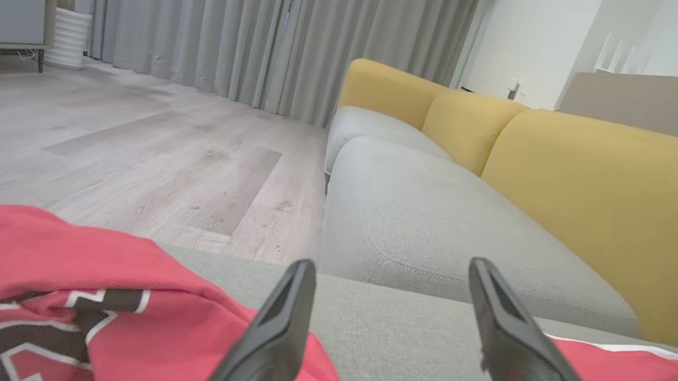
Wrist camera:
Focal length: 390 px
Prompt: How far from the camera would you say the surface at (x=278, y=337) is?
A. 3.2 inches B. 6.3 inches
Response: A

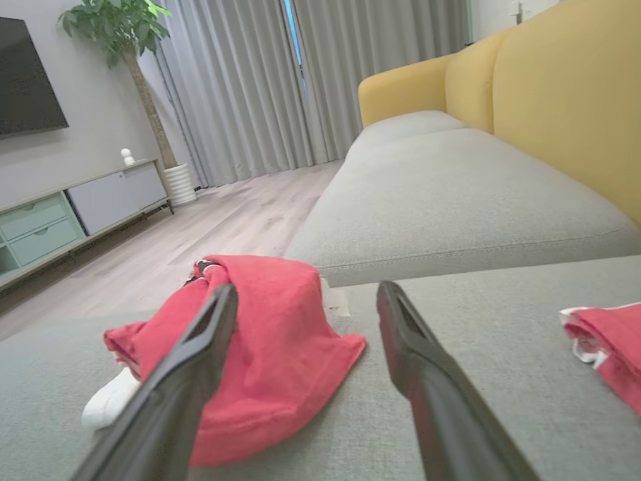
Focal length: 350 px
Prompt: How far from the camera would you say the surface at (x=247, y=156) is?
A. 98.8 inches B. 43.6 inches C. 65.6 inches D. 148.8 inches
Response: D

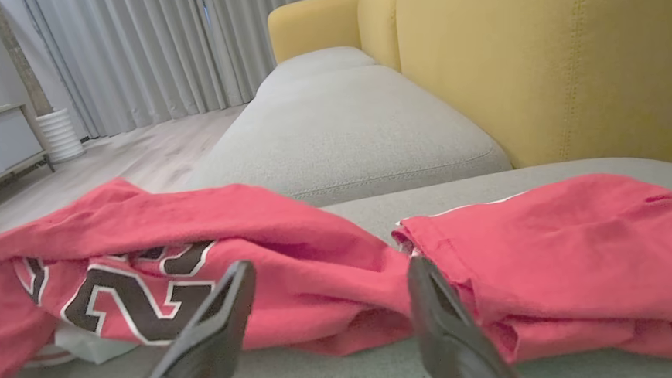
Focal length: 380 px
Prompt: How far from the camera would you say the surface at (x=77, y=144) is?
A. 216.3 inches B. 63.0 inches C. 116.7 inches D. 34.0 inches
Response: C

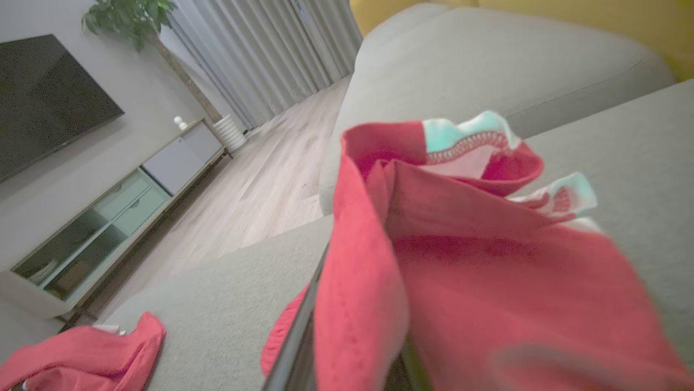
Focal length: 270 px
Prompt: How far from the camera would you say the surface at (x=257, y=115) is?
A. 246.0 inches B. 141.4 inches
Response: B

